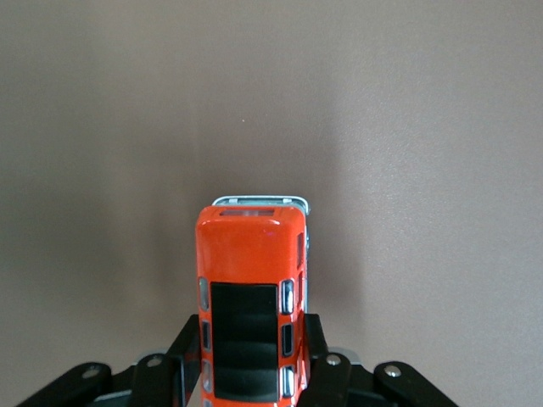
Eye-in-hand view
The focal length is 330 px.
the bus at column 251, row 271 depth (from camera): 5.1 inches
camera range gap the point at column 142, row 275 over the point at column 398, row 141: 1.0 inches
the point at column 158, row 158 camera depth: 7.4 inches
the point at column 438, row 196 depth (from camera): 6.8 inches
